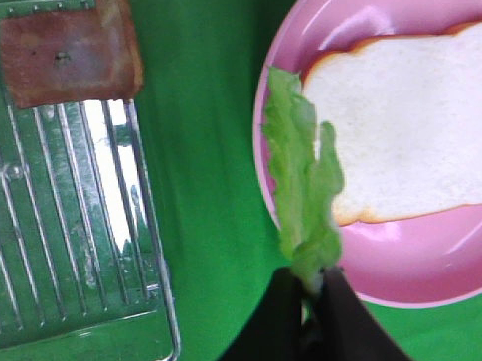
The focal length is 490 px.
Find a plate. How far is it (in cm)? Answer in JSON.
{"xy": [442, 259], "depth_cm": 30.9}
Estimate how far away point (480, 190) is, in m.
0.28
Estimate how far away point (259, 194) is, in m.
0.28
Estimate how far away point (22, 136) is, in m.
0.25
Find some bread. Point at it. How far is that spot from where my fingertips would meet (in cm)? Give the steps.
Where the fingertips would meet: at (304, 301), depth ≈ 12.1 cm
Bread: at (420, 107), depth ≈ 26.3 cm
Forward = object depth - fingertip depth = 26.3 - 12.1 = 14.2 cm
Right of the fingertips ≈ 6.2 cm
Down from the fingertips ≈ -6.7 cm
Distance = √(forward² + right² + down²) = √(14.2² + 6.2² + (-6.7)²) = 16.9 cm
